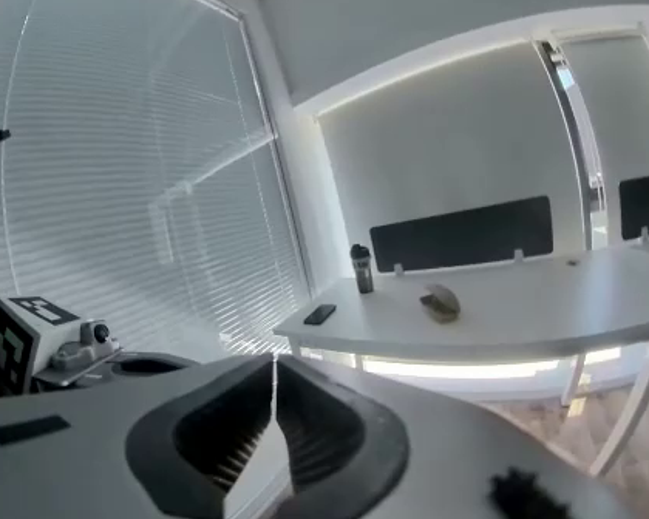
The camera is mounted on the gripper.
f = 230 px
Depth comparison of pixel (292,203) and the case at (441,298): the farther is pixel (292,203).
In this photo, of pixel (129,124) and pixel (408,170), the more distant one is pixel (408,170).
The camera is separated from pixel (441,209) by forty-four inches.
